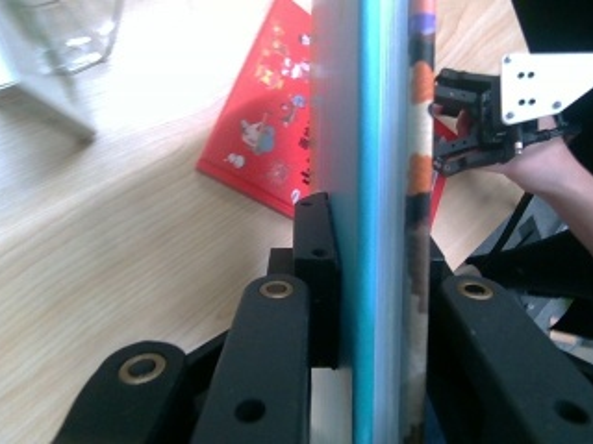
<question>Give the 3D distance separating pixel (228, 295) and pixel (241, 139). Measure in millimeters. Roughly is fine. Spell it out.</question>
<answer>one hundred twenty-seven millimetres</answer>
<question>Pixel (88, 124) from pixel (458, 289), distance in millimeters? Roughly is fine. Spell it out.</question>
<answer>two hundred fifty-four millimetres</answer>
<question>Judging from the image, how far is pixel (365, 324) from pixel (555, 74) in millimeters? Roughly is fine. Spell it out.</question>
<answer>two hundred ninety-nine millimetres</answer>
